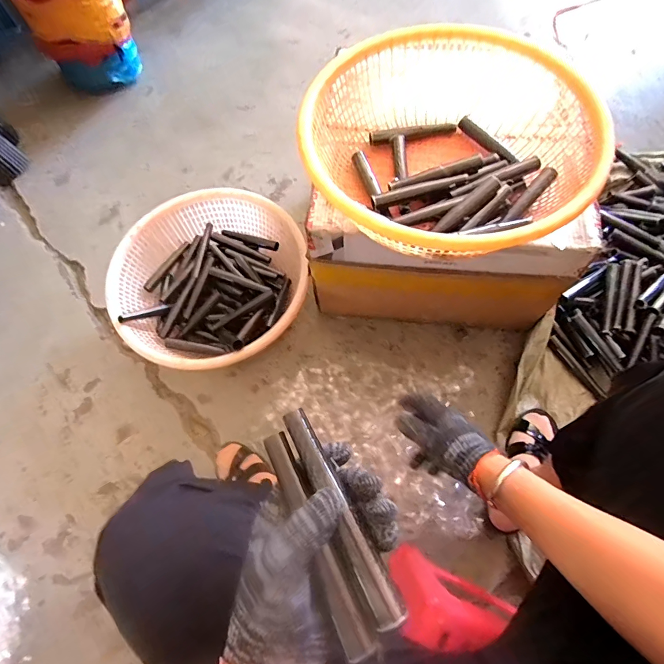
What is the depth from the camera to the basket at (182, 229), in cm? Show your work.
Edge pixels: (105, 278), (309, 278)
True size across the view ≈ 44.3 cm
Apparent size = 309 − 105 = 204 px
Focal length ≈ 400 px
Depth = focal length × true size / apparent size = 400 × 44.3 / 204 = 86.9 cm
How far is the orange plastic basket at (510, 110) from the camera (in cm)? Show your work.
Edge pixels: (296, 136), (615, 138)
True size across the view ≈ 47.4 cm
Apparent size = √((615 − 296)² + (138 − 136)²) = 319 px
Depth = focal length × true size / apparent size = 400 × 47.4 / 319 = 59.4 cm
